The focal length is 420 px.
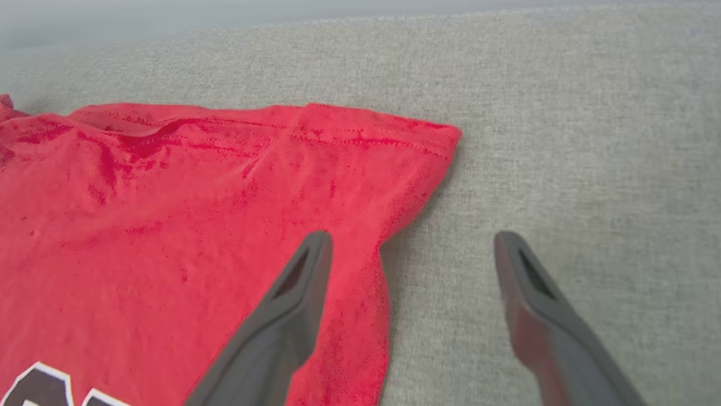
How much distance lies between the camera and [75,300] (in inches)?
8.69

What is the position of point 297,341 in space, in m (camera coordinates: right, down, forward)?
(-0.013, 0.028, 0.084)

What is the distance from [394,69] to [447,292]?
0.12 m

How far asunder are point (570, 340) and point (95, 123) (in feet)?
0.88

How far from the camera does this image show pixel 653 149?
0.16m

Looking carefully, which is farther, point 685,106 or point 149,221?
point 149,221

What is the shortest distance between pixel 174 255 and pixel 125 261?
0.096 ft

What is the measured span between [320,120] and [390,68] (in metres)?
0.05

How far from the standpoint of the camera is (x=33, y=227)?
0.810 feet

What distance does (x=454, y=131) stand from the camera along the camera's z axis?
0.613 feet

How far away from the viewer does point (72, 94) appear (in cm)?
29.5

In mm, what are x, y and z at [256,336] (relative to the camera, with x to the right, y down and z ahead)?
(-19, 25, 78)

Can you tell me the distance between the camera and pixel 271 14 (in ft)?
1.42

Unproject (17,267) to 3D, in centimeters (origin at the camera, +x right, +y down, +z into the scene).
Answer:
(-18.9, 3.6, 24.2)

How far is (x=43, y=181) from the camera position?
0.836 feet

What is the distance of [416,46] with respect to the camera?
0.22 meters

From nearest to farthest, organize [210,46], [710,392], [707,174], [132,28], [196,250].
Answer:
[710,392], [707,174], [196,250], [210,46], [132,28]

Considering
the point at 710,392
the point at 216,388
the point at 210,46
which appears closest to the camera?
the point at 216,388

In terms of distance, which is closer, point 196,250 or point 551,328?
point 551,328

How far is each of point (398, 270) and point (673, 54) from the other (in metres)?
0.16

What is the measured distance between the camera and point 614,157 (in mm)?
165

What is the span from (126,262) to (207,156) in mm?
67

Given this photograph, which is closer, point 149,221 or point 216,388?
point 216,388
